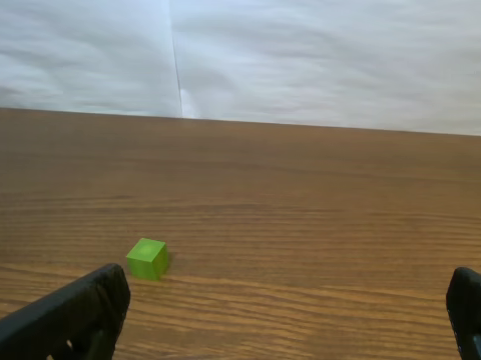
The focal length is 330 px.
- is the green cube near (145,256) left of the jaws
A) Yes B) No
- A
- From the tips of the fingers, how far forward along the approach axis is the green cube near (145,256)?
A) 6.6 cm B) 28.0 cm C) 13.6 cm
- C
